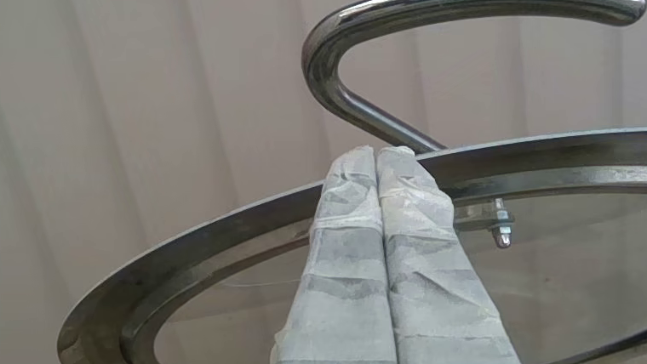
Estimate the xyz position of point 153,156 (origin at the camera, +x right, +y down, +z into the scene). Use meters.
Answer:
(-0.116, -0.017, 0.381)

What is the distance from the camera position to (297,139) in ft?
1.258

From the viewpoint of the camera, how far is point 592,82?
0.383 m

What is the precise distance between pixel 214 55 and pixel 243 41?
21mm

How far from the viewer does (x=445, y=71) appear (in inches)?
14.77

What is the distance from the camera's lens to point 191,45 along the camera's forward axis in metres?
0.360

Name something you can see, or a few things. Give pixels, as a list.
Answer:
- handle stem (379, 123)

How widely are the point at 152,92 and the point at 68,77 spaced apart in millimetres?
54

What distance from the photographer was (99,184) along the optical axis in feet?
1.265

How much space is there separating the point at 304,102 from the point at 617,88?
219mm

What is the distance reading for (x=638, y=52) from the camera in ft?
1.244

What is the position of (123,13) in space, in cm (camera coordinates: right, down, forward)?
(-12.6, -10.6, 35.2)

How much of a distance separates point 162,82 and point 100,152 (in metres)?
0.066

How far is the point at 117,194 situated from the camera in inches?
15.28

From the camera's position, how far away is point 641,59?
1.248 ft
